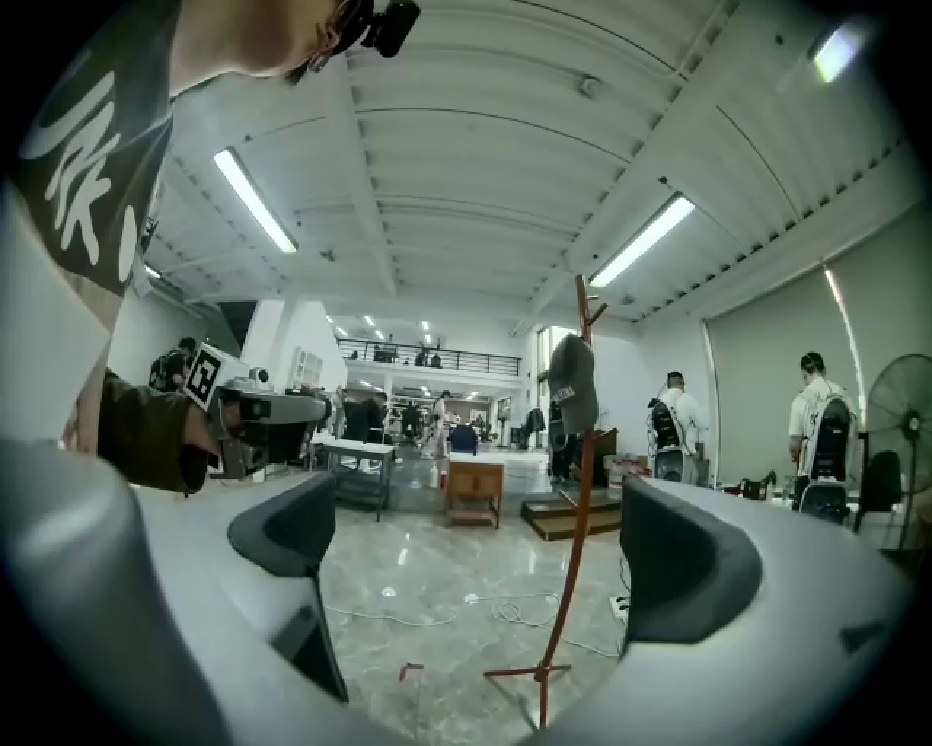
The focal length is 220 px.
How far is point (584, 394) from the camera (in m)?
0.554
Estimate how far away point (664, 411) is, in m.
1.669
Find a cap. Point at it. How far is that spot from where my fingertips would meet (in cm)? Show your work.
Where the fingertips would meet: pixel (453, 475), depth ~ 10.7 cm
Cap: pixel (571, 376), depth ~ 58.9 cm
Forward = object depth - fingertip depth = 58.9 - 10.7 = 48.2 cm
Right of the fingertips ~ 30.3 cm
Down from the fingertips ~ -3.9 cm
Total distance = sqrt(forward**2 + right**2 + down**2) = sqrt(48.2**2 + 30.3**2 + (-3.9)**2) = 57.1 cm
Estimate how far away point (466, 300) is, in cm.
294.0
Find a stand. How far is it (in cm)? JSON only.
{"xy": [580, 535], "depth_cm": 54.7}
